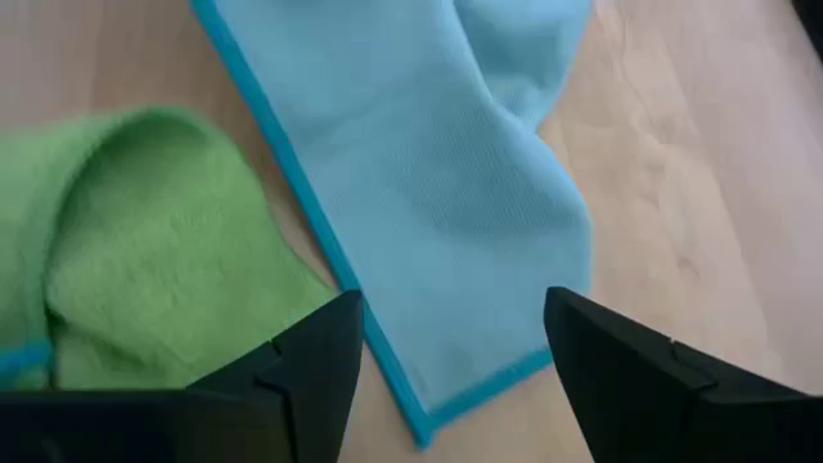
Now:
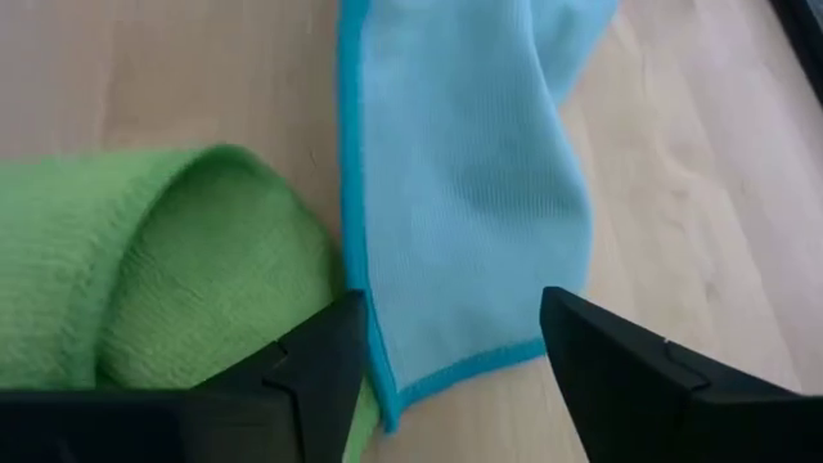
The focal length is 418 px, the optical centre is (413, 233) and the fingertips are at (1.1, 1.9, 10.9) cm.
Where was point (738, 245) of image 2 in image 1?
[719, 218]
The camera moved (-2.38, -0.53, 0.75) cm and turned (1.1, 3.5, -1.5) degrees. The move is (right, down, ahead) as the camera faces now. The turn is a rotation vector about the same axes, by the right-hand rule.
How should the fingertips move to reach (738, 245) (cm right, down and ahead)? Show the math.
In image 1: (719, 218)
Lens distortion: small
With the camera's turn undone = (719, 218) rotated by (-1.1, -3.5, 1.5) degrees = (681, 234)
Shift in x = 681 − 738 = -57 px
Pixels from centre = 681 − 413 = 268 px
Depth = (focal length × move right − pixels from centre × move ahead) / shift = (418 × (-2.38) − 268 × 0.75) / (-57) = (-994.84 − 201) / (-57) = -1195.84 / (-57) = 21.0 cm
Right of the camera ≈ 16.5 cm
Down from the camera ≈ 0.6 cm
Offset = (right, down, depth) − fingertips = (16.5, 0.6, 21.0) − (1.1, 1.9, 10.9) = (15.4, -1.3, 10.1) cm
Between the fingers? no
